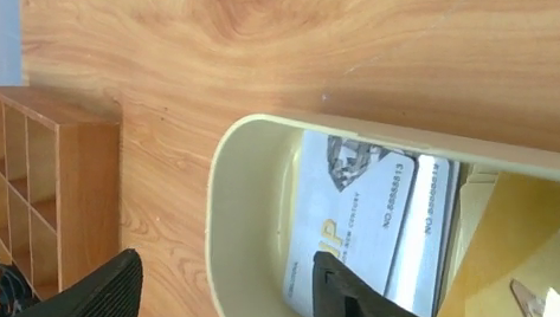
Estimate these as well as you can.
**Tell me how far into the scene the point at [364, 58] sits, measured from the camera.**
Around 21.3 centimeters.

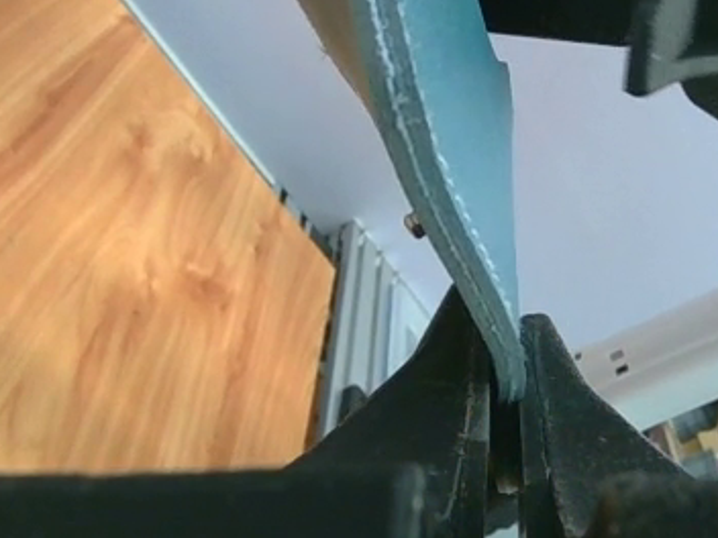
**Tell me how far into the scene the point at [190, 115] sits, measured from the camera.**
Around 66.5 centimeters.

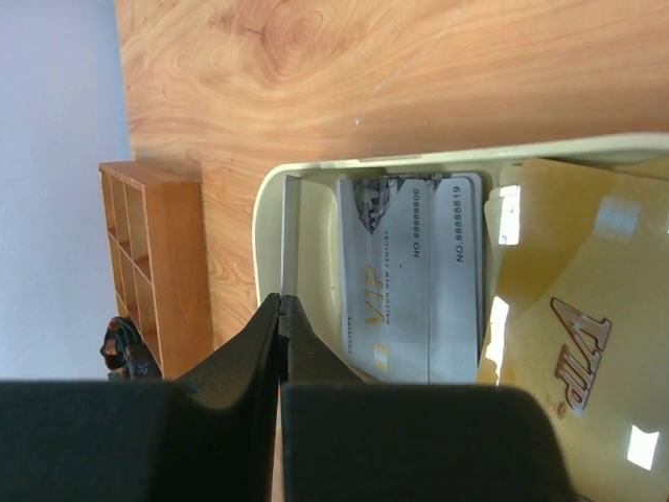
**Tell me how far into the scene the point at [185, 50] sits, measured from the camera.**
Around 36.6 centimeters.

